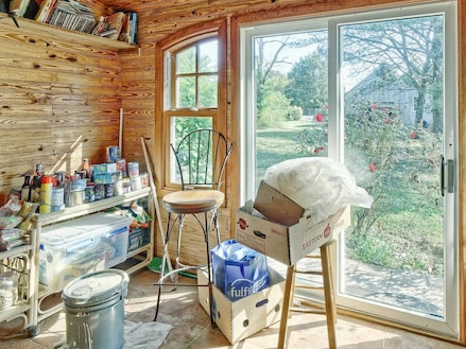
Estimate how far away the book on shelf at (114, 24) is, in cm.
294.5
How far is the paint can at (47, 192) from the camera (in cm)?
235.4
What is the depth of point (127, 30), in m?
3.01
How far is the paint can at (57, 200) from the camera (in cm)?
237.5
